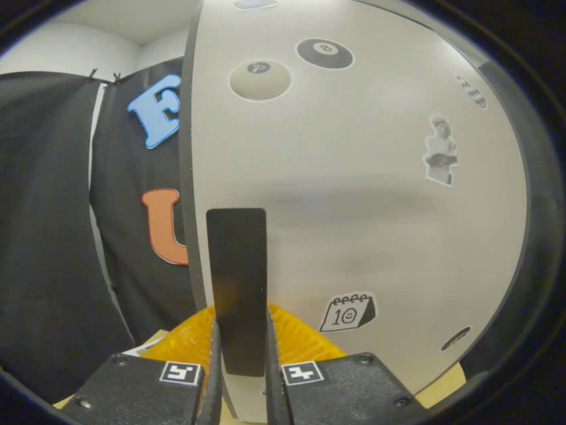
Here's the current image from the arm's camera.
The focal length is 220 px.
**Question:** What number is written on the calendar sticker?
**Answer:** 10

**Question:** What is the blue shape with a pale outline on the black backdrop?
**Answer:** A letter F

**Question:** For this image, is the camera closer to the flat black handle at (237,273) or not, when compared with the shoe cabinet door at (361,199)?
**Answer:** Yes.

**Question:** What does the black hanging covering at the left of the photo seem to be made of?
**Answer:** Black fabric

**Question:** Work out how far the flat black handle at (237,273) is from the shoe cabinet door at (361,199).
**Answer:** The real-world distance between the flat black handle at (237,273) and the shoe cabinet door at (361,199) is approximately 9.9 centimetres.

